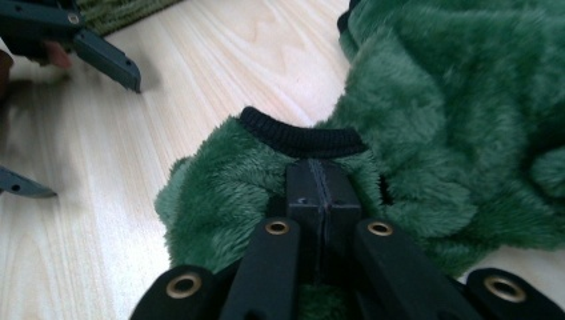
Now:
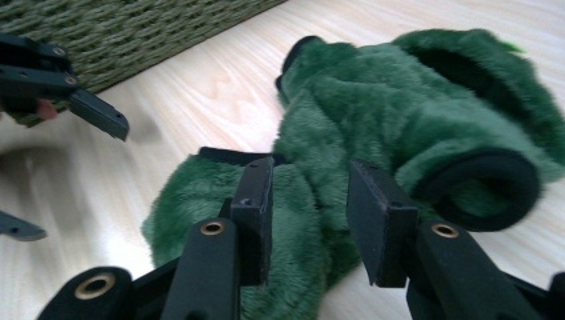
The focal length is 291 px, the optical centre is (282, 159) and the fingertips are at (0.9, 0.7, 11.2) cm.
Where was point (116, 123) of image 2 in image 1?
[126, 71]
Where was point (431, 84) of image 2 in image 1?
out of view
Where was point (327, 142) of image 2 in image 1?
[418, 103]
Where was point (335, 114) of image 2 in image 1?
[433, 61]
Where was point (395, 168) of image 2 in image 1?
[537, 152]
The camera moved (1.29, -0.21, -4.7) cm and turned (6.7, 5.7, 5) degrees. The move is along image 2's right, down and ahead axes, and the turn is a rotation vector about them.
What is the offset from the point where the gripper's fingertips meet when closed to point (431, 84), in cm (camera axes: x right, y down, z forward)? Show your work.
In image 1: out of view, so can't triangulate
Depth ≈ 15.5 cm
Right of the camera = (x - centre x) · depth / focal length = (431 - 282) · 15.5 / 291 = 7.9 cm
Down from the camera = (y - centre y) · depth / focal length = (84 - 159) · 15.5 / 291 = -4.0 cm
Offset = (right, down, depth) - fingertips = (7.9, -4.0, 15.5) - (0.9, 0.7, 11.2) = (7.0, -4.7, 4.3) cm
Would closing now pinch that exact spot? no
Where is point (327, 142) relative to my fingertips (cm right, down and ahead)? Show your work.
In image 1: (418, 103)
Lens distortion: small
Corrected for the turn = (418, 103) rotated by (-6.7, -5.7, -5) degrees = (379, 129)
Disparity in x = 379 - 327 = 52 px
Pixels from centre = 379 - 282 = 97 px
Depth = (focal length · move right - pixels from centre · move ahead) / disparity = (291 · 1.29 - 97 · (-4.7)) / 52 = (375.39 - (-455.9)) / 52 = 831.29 / 52 = 16.0 cm
Right of the camera = (x - centre x) · depth / focal length = (327 - 282) · 16.0 / 291 = 2.5 cm
Down from the camera = (y - centre y) · depth / focal length = (142 - 159) · 16.0 / 291 = -0.9 cm
Offset = (right, down, depth) - fingertips = (2.5, -0.9, 16.0) - (0.9, 0.7, 11.2) = (1.6, -1.6, 4.8) cm
Would closing now pinch that exact spot? no
